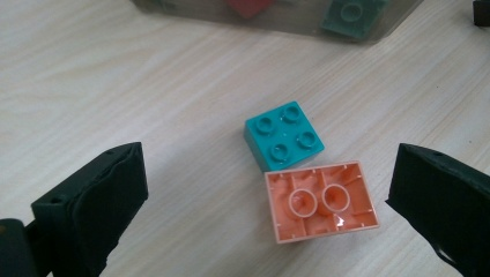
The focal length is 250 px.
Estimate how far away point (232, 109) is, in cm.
15.7
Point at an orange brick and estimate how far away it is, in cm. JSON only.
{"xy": [320, 200], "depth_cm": 11.8}
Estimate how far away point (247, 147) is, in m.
0.148
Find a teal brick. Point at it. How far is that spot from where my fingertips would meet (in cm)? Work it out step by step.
Where the fingertips would meet: pixel (266, 155), depth: about 11.4 cm
Teal brick: pixel (282, 135), depth: about 13.1 cm
Forward = object depth - fingertip depth = 13.1 - 11.4 = 1.7 cm
Right of the fingertips: about 1.0 cm
Down from the fingertips: about -0.9 cm
Straight-line distance = sqrt(forward^2 + right^2 + down^2) = sqrt(1.7^2 + 1.0^2 + (-0.9)^2) = 2.2 cm
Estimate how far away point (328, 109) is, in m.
0.161
